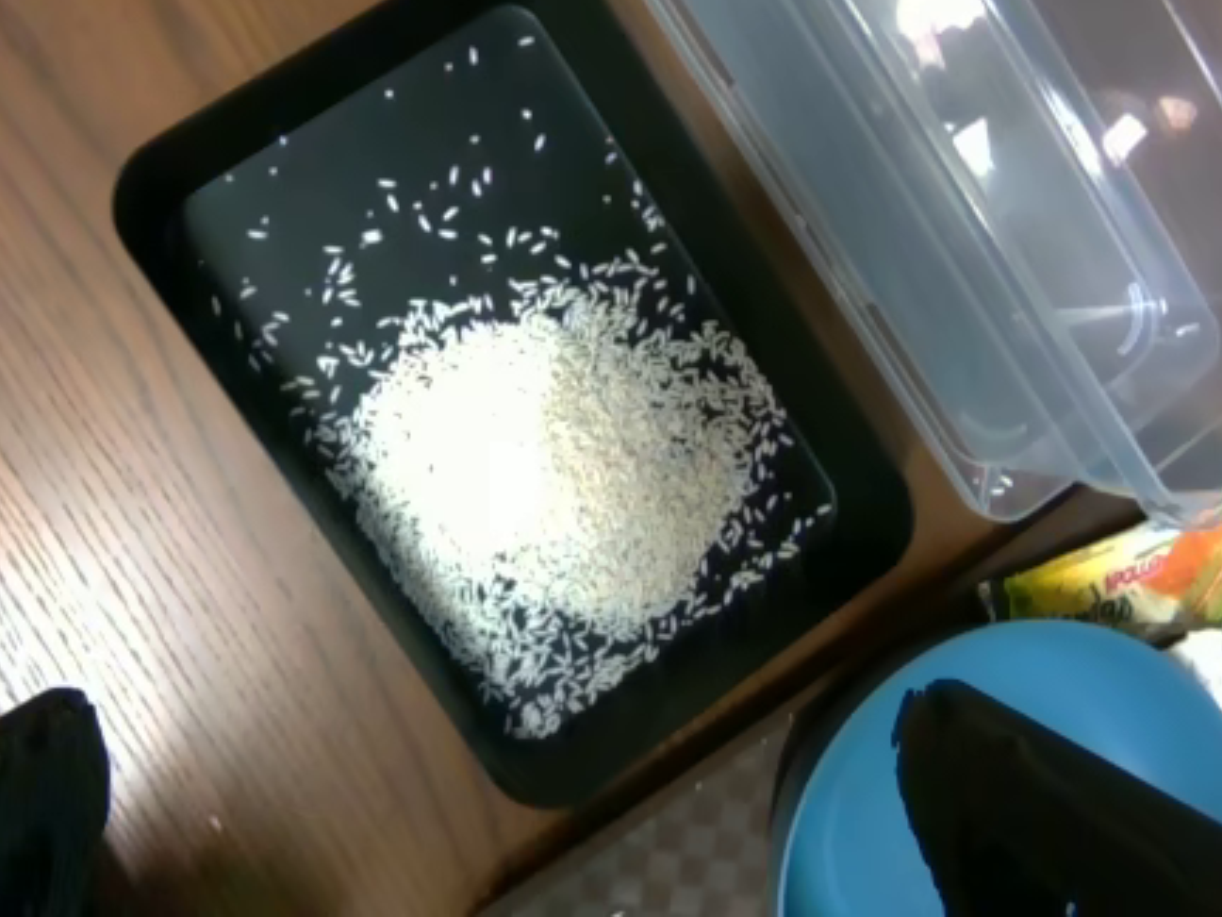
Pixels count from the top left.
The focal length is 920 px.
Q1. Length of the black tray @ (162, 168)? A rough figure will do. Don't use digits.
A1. two hundred ninety-one millimetres

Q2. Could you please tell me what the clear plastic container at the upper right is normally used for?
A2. It is normally used for storing food or other small items.

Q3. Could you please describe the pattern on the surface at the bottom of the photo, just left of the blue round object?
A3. It has a checkered pattern of lighter and darker brownish-grey squares.

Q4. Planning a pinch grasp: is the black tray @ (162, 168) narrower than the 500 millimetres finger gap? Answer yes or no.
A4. yes

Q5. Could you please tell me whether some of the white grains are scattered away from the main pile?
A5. Yes, some are scattered.

